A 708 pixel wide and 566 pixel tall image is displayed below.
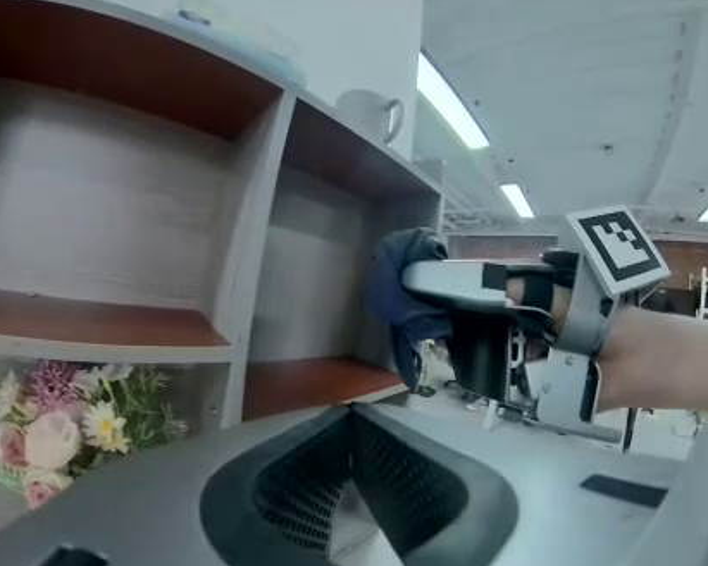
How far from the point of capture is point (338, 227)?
396mm

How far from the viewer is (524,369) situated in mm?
158

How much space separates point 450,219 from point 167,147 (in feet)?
17.308

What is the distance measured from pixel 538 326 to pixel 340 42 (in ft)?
1.671

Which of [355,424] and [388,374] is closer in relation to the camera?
[355,424]

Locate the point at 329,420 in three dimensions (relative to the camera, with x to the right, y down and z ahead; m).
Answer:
(-0.009, 0.054, 0.095)

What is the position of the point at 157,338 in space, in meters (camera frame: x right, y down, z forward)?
(-0.136, 0.040, 0.154)

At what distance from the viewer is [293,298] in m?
0.355

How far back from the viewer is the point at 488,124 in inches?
86.22

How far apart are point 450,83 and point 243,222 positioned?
1.891m

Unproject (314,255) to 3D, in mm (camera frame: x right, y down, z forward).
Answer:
(-57, -40, 371)

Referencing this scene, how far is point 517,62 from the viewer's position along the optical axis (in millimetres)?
1383

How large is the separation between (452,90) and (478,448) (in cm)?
198.5

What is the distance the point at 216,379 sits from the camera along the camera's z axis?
0.198 metres

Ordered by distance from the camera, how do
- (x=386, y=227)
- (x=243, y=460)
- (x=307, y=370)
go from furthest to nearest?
(x=386, y=227) > (x=307, y=370) > (x=243, y=460)

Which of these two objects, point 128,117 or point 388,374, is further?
point 388,374

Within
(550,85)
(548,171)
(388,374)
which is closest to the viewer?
(388,374)

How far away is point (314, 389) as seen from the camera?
27.8cm

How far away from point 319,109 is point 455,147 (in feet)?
10.271

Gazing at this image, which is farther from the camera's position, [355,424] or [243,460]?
[355,424]

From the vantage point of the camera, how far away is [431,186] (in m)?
0.330

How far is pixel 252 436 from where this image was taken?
0.260ft

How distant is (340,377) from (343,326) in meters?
0.111
